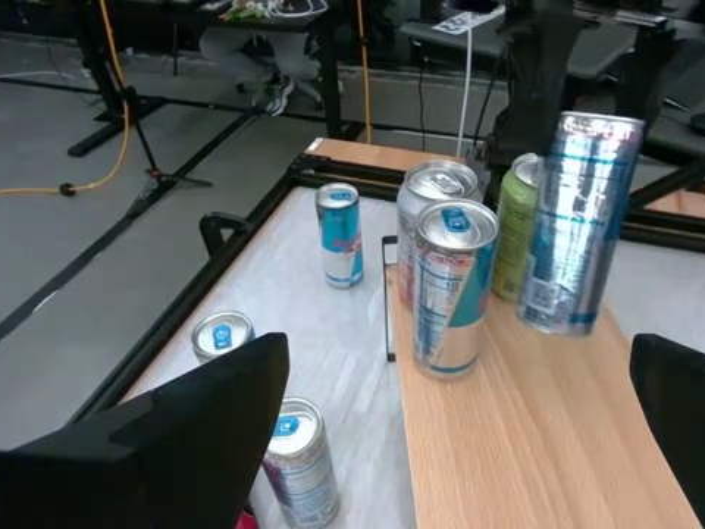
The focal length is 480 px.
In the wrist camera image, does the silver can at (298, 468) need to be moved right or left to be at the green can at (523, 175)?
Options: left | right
right
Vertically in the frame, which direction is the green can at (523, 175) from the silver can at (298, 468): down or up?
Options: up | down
up
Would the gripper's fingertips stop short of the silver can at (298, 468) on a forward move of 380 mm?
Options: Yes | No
No
